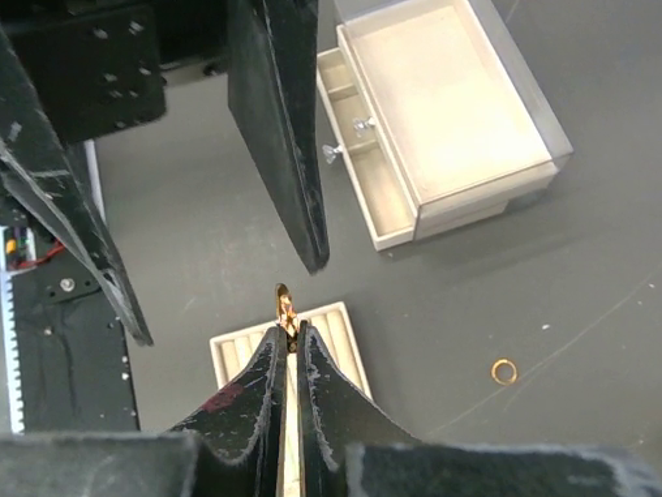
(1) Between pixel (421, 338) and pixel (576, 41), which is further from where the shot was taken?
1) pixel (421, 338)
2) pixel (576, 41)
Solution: 2)
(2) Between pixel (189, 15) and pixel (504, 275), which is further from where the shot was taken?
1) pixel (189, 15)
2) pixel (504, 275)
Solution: 2)
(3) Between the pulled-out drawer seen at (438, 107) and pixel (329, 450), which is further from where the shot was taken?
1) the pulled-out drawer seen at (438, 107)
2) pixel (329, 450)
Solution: 1)
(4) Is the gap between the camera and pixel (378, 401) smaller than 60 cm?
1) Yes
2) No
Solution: 1)
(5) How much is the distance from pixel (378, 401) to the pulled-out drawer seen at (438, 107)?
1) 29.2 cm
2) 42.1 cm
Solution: 1)
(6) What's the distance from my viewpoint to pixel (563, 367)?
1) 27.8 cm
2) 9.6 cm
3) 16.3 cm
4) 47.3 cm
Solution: 4)
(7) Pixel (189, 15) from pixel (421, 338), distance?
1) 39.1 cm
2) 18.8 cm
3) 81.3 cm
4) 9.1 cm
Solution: 1)
